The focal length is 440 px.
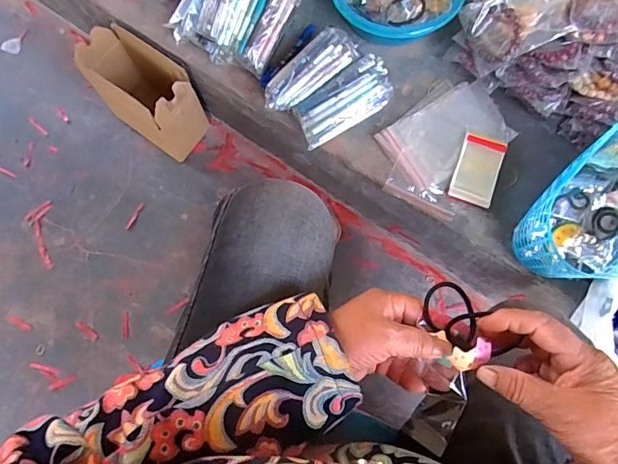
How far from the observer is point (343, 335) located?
12.81 inches

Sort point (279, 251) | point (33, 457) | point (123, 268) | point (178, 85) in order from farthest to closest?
1. point (123, 268)
2. point (178, 85)
3. point (279, 251)
4. point (33, 457)

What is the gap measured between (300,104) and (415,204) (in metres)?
0.245

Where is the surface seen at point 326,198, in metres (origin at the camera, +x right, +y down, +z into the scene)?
(0.035, -0.069, 0.900)

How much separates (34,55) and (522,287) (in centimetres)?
113.3

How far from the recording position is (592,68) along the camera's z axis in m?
0.679

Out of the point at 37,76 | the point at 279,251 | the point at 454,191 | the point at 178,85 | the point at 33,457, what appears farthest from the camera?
the point at 37,76

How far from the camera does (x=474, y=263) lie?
741 millimetres

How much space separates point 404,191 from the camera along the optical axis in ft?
2.286

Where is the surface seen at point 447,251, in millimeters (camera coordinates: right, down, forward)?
(241, 33, 764)

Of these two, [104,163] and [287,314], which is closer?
[287,314]

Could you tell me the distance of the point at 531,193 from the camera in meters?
0.705

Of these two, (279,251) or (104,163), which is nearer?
(279,251)

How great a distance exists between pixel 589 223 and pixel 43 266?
955 mm

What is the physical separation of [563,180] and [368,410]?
1.338ft

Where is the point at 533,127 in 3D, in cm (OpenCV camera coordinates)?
(38.0, -17.8, 74.5)

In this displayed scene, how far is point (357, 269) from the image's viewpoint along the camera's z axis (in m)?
0.861

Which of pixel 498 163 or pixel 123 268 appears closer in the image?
pixel 498 163

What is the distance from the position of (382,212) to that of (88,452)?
0.616 metres

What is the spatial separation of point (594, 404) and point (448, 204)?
450mm

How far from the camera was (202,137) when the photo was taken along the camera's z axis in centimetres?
94.9

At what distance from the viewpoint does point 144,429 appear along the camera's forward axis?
0.281 m

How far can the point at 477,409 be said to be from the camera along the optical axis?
0.428 m
